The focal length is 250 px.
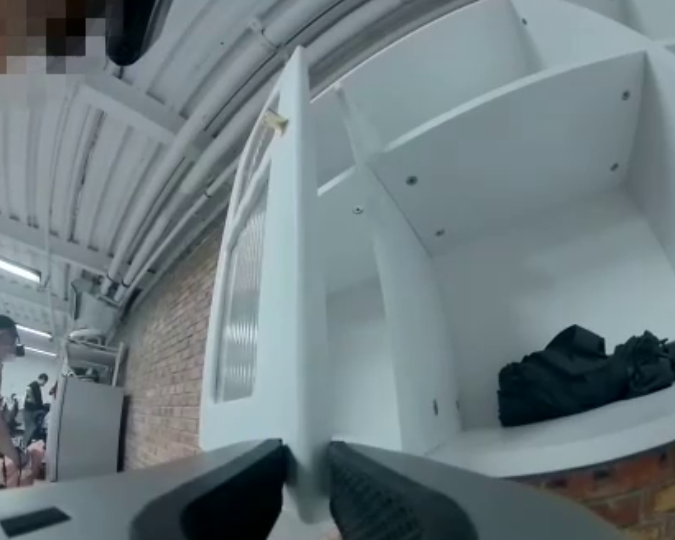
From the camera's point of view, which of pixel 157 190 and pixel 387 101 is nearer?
pixel 387 101

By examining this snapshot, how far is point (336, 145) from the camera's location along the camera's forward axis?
0.598 metres

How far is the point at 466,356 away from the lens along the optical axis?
0.351m

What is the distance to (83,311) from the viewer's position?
244.8cm

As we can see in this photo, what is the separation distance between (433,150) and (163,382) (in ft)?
5.248

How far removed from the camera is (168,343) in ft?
4.160

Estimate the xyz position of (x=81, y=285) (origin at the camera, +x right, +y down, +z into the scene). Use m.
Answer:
(-3.136, 0.042, 2.166)

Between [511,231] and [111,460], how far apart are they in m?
2.626

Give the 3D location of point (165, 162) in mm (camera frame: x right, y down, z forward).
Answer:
(-903, -626, 1149)

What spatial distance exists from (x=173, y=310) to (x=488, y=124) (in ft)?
5.731

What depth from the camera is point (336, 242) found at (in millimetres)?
424

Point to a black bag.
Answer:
[591,366]

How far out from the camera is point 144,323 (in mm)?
1831

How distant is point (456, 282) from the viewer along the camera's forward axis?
1.358 ft

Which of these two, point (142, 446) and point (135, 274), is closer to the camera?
point (142, 446)

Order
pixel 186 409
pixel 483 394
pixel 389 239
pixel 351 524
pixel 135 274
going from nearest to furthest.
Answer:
pixel 351 524
pixel 389 239
pixel 483 394
pixel 186 409
pixel 135 274

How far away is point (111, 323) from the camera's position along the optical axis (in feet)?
8.608

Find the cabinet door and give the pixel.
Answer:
[272,234]

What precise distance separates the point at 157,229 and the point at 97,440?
5.642ft
